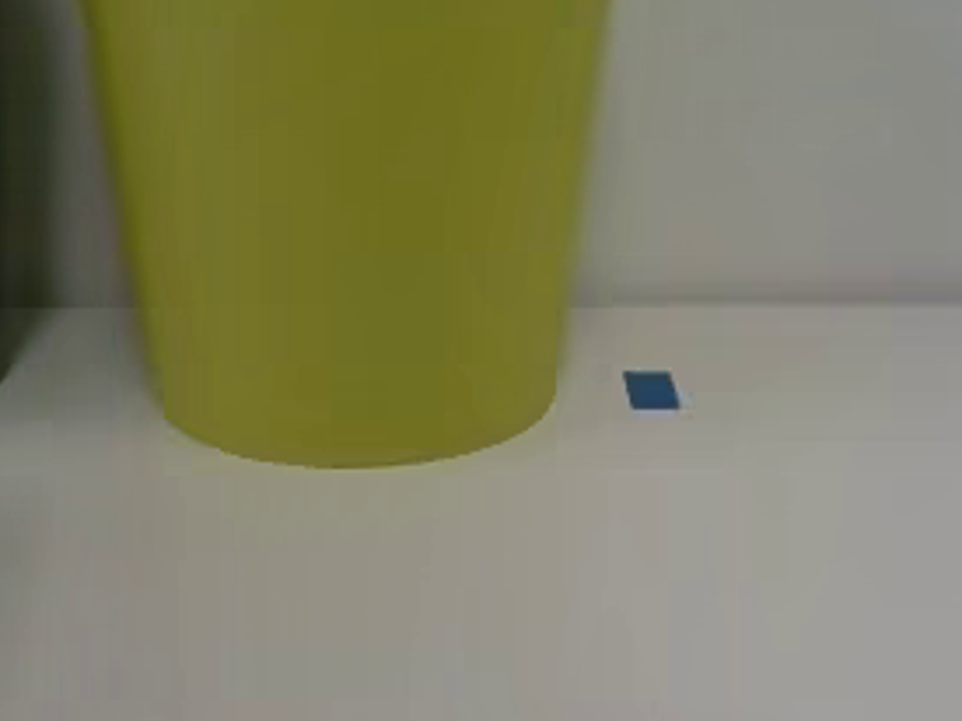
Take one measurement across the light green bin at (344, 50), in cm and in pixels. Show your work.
True size ≈ 16.4 cm
Edges: (99, 91), (592, 91)
Size in pixels = 592 − 99 = 493 px
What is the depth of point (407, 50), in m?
0.406
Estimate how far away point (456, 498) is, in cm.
45.6
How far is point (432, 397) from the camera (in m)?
0.468
